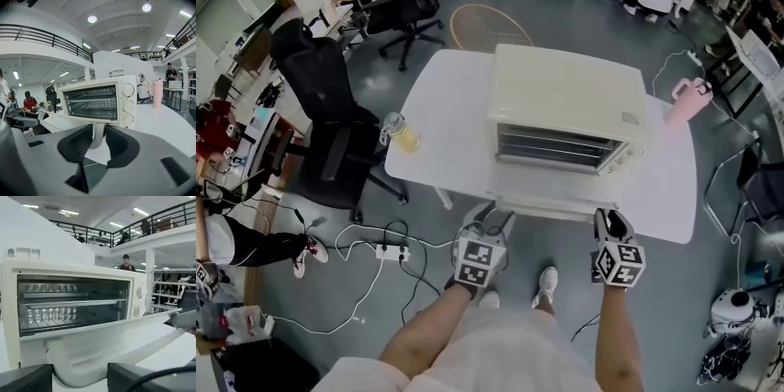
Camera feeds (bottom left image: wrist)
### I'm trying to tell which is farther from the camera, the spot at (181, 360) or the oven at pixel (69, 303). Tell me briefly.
Looks like the spot at (181, 360).

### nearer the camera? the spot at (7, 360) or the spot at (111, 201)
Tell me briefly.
The spot at (7, 360), I think.

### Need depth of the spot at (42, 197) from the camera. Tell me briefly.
Its depth is about 5.67 meters.

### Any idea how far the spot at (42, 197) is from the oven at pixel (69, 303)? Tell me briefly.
The distance is about 8.15 meters.

